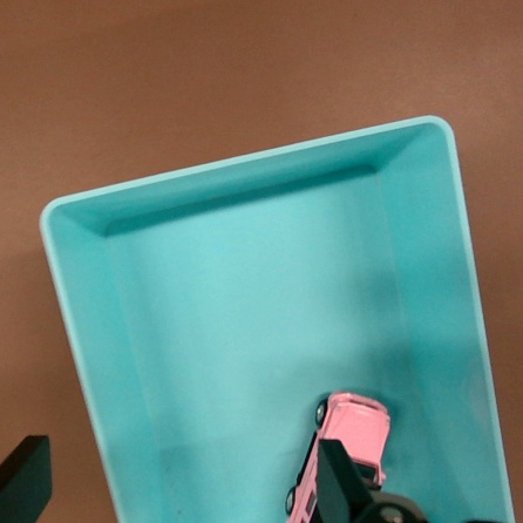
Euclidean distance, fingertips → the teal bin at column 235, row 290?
Around 20.4 centimetres, I'd say.
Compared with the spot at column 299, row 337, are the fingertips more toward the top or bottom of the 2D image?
The fingertips are nearer the bottom of the 2D image than the spot at column 299, row 337.
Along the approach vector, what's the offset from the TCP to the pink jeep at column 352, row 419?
That'd be 16.9 centimetres.
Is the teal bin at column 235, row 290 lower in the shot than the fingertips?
No.
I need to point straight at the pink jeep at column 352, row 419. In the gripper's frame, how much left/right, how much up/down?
It's 11.3 centimetres right and 6.2 centimetres down in the gripper's frame.
